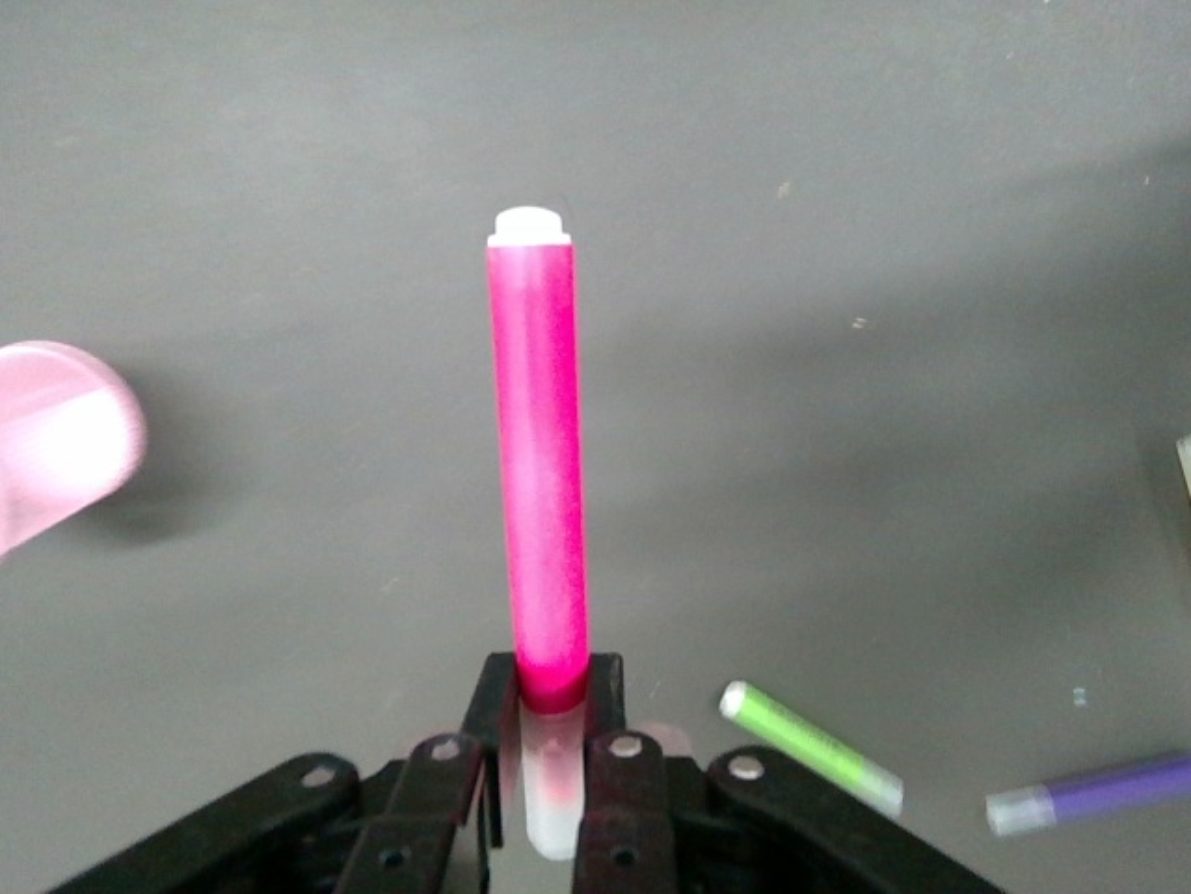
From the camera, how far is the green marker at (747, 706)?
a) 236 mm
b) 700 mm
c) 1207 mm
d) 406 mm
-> d)
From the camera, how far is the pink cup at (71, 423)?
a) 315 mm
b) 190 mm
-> a)
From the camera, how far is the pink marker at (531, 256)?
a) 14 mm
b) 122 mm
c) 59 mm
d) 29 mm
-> b)
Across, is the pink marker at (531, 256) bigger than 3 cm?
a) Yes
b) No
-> b)
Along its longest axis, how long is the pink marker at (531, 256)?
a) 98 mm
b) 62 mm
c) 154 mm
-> a)
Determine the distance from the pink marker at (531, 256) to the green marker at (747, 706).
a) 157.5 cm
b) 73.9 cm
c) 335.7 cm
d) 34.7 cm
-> d)
